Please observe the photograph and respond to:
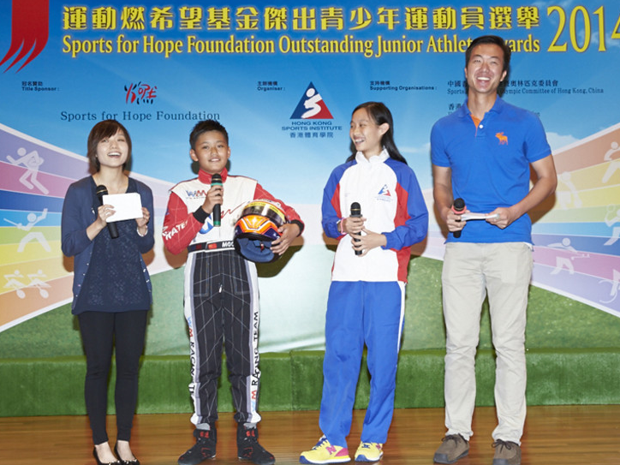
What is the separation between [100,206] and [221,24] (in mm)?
2130

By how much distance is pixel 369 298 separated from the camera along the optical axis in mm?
2950

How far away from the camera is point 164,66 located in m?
4.53

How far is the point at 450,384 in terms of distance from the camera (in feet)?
9.52

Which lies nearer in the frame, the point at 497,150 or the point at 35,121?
the point at 497,150

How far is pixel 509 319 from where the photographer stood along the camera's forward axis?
284 cm

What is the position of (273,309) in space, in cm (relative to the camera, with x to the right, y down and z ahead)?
(-23, 49, 453)

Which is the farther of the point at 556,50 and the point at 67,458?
the point at 556,50

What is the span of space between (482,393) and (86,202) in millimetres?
2564

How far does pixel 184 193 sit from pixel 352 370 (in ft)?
3.40

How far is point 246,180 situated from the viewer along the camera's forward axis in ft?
10.5

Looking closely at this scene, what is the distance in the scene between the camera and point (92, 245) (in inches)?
114

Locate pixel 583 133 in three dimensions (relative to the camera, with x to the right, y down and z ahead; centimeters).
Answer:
(174, -63, 458)

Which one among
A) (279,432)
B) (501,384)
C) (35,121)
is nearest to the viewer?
(501,384)

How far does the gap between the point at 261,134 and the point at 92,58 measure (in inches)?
45.9

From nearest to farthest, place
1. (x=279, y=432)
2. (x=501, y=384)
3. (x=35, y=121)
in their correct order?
(x=501, y=384), (x=279, y=432), (x=35, y=121)

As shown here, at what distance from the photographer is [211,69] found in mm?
4539

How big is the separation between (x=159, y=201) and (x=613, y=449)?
9.46ft

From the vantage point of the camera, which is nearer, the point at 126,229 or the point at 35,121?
the point at 126,229

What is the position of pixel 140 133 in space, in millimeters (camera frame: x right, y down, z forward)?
(-1062, -623, 4514)

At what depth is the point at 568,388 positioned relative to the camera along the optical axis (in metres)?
4.25

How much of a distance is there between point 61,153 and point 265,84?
1.35 meters

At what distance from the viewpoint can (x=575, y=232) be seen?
4.55m
